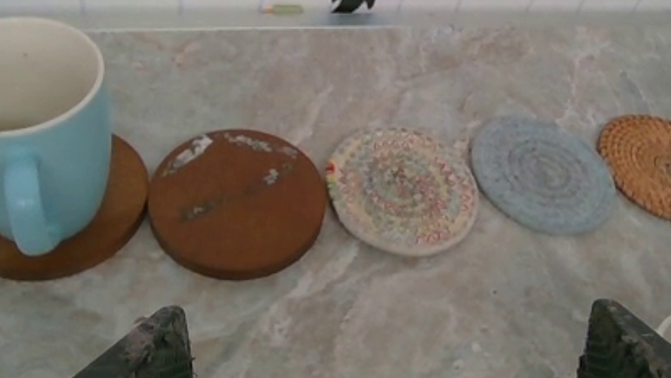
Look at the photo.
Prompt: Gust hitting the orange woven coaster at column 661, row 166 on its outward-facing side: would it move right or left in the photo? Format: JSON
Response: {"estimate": "left"}

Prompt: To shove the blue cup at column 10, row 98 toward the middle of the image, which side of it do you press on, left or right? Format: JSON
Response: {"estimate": "left"}

